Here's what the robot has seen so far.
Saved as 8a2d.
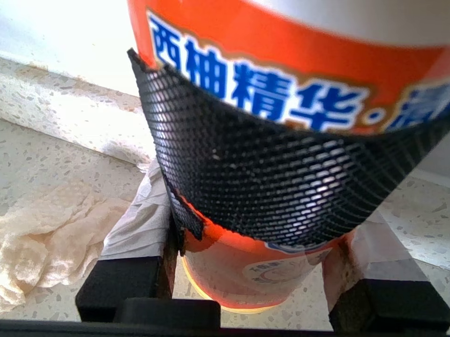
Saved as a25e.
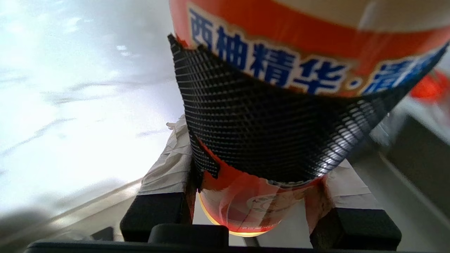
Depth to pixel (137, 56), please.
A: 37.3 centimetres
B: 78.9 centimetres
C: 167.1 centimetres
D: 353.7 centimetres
A: 37.3 centimetres
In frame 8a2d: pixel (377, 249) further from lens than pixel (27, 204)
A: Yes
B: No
B: No
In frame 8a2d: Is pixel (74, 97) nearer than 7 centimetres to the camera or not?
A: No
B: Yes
A: No
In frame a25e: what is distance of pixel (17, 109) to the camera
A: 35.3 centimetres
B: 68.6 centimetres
A: 35.3 centimetres
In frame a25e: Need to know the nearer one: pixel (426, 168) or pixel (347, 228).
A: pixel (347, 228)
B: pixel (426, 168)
A: pixel (347, 228)
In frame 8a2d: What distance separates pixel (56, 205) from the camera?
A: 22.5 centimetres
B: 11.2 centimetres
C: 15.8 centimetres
C: 15.8 centimetres
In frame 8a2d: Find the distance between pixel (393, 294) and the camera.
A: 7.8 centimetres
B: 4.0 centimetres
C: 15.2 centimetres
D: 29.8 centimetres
A: 7.8 centimetres
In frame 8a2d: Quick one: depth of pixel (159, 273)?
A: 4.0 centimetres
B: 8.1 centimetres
B: 8.1 centimetres
